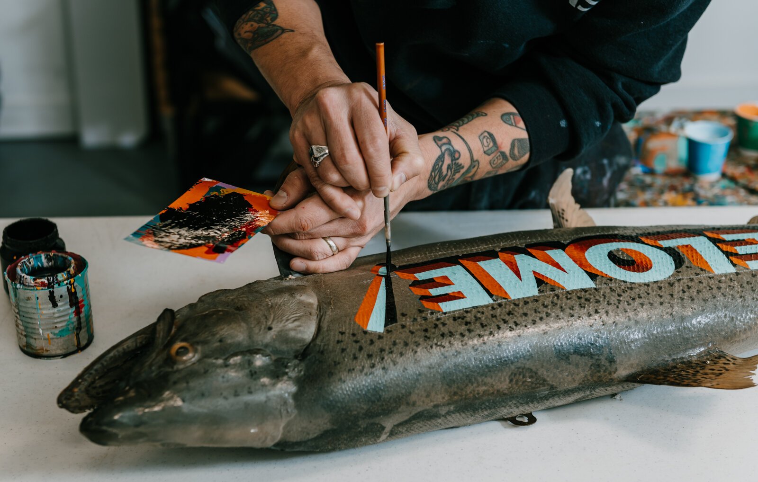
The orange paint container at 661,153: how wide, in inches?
3.2 in
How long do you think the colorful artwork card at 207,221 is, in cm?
13.0 cm
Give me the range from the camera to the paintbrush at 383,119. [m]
0.912 m
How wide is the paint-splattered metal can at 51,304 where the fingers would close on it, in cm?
6.7 cm
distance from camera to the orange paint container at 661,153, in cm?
166.6 cm
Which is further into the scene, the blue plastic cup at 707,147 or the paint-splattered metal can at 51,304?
The blue plastic cup
